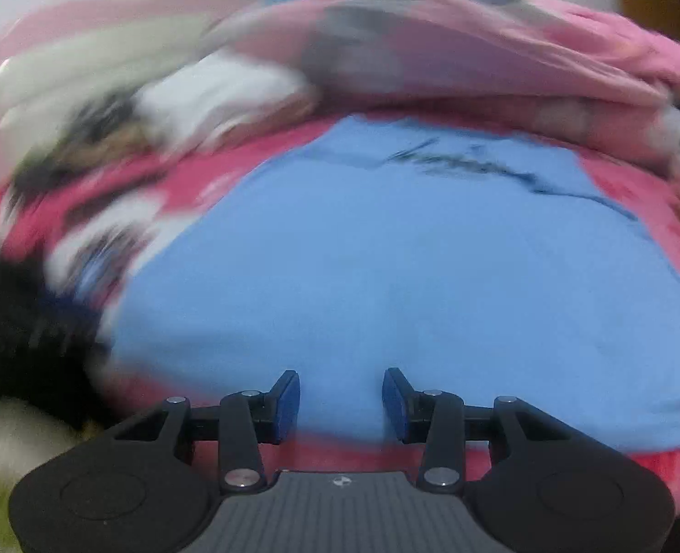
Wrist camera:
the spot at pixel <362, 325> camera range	18.4 cm
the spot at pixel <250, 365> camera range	17.3 cm
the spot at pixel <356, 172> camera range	37.2 cm
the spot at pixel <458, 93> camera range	52.9 cm
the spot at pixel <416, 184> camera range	34.1 cm
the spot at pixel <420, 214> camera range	28.3 cm
